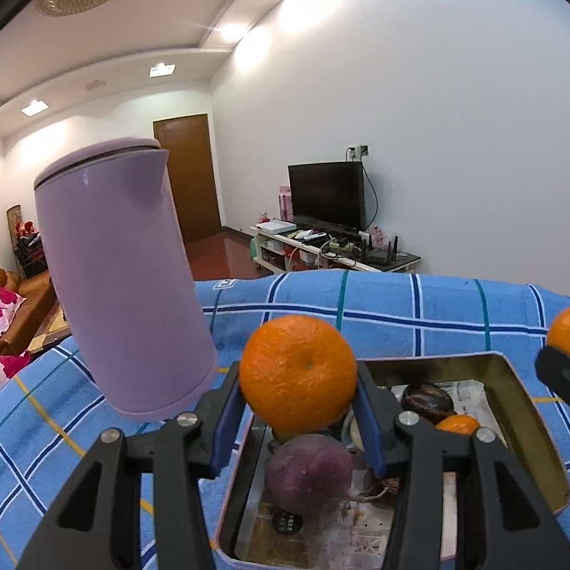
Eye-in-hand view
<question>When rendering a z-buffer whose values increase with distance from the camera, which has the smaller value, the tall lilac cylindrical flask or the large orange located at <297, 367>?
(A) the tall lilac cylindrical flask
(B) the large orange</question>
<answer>B</answer>
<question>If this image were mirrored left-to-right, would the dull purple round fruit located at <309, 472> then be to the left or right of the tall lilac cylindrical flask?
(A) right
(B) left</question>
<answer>B</answer>
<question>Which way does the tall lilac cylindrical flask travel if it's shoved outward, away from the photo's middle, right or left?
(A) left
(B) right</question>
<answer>A</answer>
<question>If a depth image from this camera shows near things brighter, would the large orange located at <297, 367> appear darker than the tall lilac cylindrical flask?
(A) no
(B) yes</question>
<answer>A</answer>
